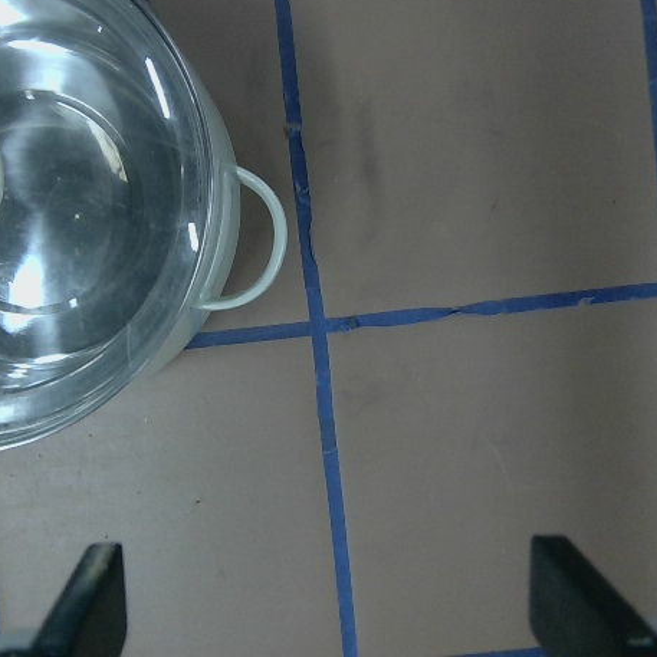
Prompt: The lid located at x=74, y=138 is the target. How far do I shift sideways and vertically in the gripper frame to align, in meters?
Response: left by 0.118, up by 0.127

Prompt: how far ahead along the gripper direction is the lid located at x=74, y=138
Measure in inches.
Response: 8.2

